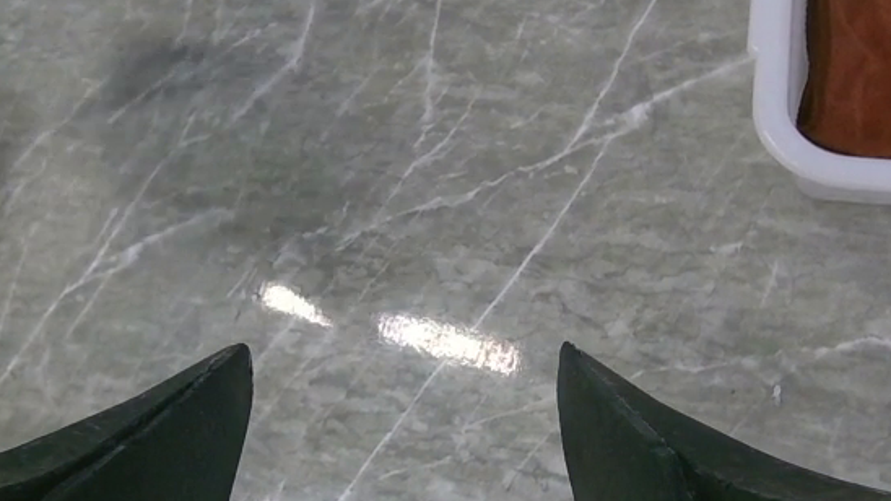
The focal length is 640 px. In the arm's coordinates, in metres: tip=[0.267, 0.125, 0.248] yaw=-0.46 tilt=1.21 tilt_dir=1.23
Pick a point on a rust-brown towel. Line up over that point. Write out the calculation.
Rust-brown towel: at (869, 91)
Where the gripper would land: (546, 440)
Error right in the image ≈ 0.190 m
Error up in the image ≈ 0.180 m
Image right, in the arm's axes = (cos(yaw), sin(yaw)) = (cos(-0.46), sin(-0.46)) = (0.896, -0.444)
Image up, in the arm's axes = (-sin(yaw), cos(yaw)) = (0.444, 0.896)
Move = error right × image right + error up × image up = 0.190 × (0.896, -0.444) + 0.180 × (0.444, 0.896) = (0.250, 0.077) m
Goal = tip + move = (0.267, 0.125) + (0.250, 0.077) = (0.517, 0.202) m
Distance to move = √(0.250² + 0.077²) = 0.262 m
Lined up before moving (within 0.02 m)? 0.262 ≥ 0.02, so no
